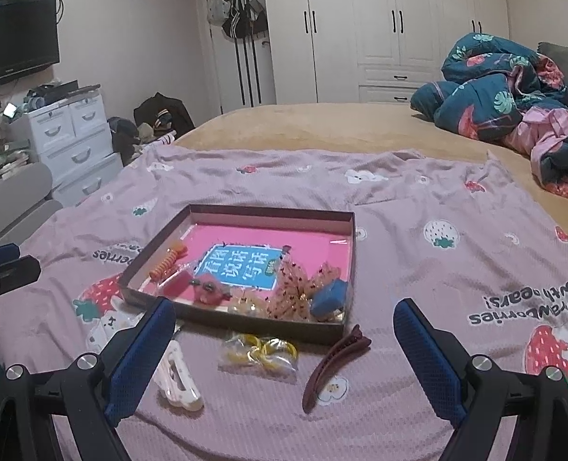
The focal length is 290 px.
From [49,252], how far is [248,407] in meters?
0.534

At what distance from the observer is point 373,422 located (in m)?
0.208

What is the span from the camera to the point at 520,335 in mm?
244

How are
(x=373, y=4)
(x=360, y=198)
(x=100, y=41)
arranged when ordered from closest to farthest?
1. (x=360, y=198)
2. (x=100, y=41)
3. (x=373, y=4)

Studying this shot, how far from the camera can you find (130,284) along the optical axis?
0.378 meters

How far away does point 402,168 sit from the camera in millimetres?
659

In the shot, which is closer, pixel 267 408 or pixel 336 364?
pixel 267 408

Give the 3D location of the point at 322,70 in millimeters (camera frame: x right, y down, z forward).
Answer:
(359, -1475, 2395)

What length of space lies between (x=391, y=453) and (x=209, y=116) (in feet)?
12.222

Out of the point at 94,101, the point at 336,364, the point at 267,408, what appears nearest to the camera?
the point at 267,408

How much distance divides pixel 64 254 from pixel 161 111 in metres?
2.051

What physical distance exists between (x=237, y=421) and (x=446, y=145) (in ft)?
3.332

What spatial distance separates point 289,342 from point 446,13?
9.687 feet

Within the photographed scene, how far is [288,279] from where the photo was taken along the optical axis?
35.8cm

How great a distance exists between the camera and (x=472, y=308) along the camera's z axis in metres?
0.301

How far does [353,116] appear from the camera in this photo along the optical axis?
1295 mm

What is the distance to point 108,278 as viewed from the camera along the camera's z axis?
41.4cm

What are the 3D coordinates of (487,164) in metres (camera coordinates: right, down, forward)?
(0.531, -0.170, 0.614)

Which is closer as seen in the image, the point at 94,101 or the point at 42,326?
the point at 42,326

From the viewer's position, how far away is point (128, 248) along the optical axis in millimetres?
468

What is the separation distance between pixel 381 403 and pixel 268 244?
0.304m

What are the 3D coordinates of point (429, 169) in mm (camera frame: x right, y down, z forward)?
(361, -151, 649)
